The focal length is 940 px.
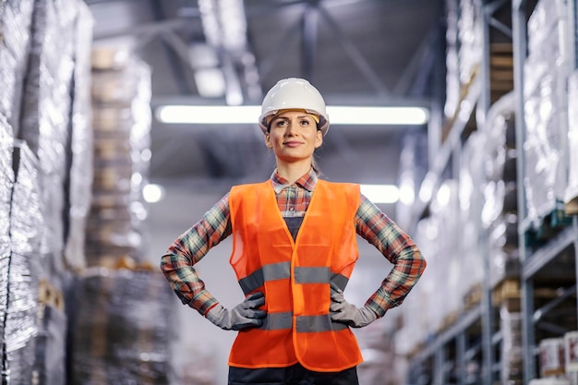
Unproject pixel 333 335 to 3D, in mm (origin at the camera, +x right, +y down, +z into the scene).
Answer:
(146, 468, 3062)

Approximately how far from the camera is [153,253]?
2136 centimetres

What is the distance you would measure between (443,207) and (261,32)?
440 centimetres

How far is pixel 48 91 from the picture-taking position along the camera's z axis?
6.03 metres

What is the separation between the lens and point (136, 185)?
873 centimetres

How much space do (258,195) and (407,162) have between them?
14.1m

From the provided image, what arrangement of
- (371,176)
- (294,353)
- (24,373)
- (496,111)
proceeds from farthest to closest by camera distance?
(371,176)
(496,111)
(24,373)
(294,353)

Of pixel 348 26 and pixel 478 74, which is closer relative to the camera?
pixel 478 74

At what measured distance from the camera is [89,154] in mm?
8070

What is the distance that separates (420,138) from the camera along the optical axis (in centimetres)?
1631

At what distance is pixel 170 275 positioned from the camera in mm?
3176

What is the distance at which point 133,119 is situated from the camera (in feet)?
28.7

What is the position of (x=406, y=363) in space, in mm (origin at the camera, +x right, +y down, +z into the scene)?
(2083, 3022, 16578)

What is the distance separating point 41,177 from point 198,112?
9.06 m

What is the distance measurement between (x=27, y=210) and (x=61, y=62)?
6.17ft

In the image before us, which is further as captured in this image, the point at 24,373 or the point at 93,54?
the point at 93,54

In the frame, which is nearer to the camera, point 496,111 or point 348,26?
point 496,111

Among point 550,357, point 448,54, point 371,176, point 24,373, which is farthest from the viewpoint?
point 371,176

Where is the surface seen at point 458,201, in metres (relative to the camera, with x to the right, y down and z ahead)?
(1.90, 0.10, 10.52)

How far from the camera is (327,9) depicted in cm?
1366

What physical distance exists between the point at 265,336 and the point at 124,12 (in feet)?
34.1

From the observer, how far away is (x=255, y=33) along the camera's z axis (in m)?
14.1

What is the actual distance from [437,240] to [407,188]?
493cm
